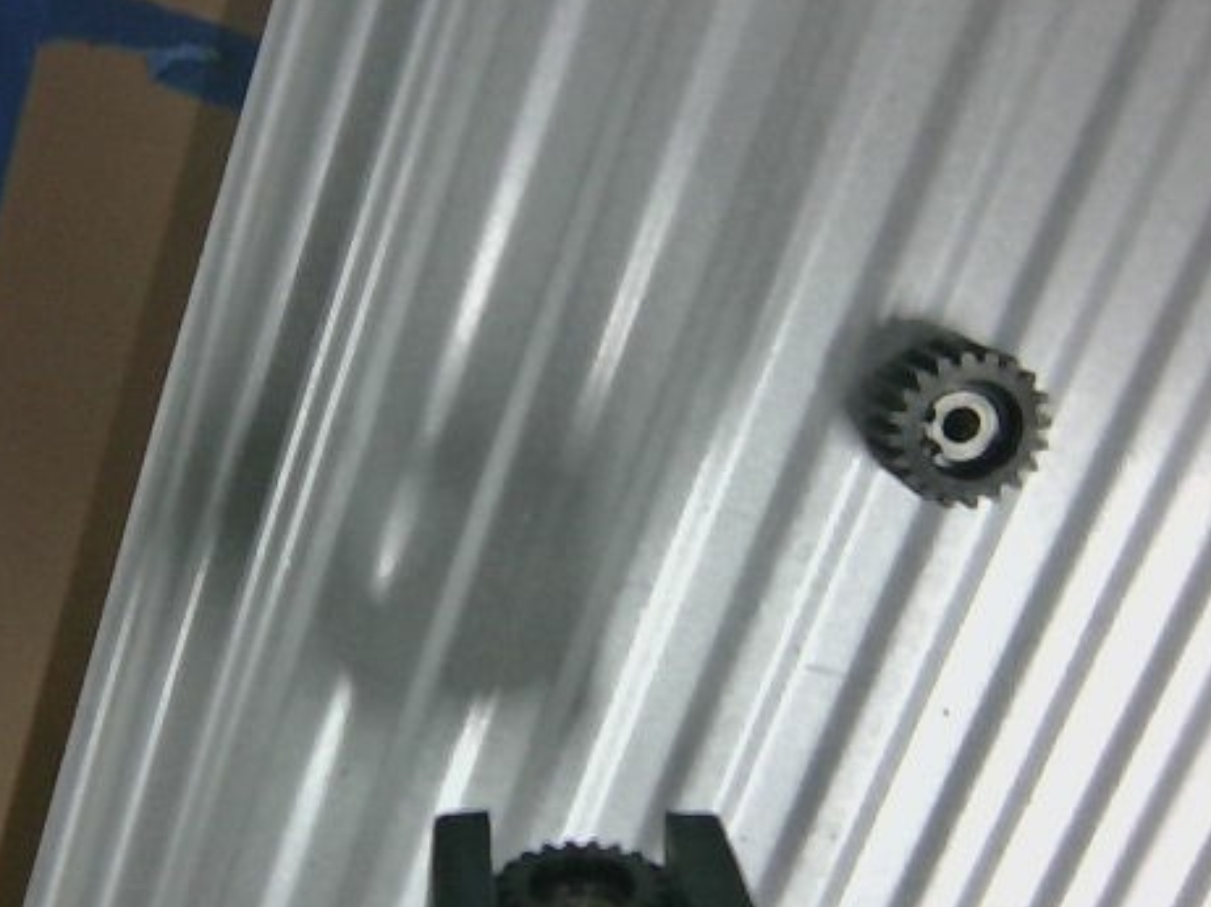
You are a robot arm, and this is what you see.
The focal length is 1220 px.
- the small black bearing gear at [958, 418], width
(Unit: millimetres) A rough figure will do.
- 22 mm.
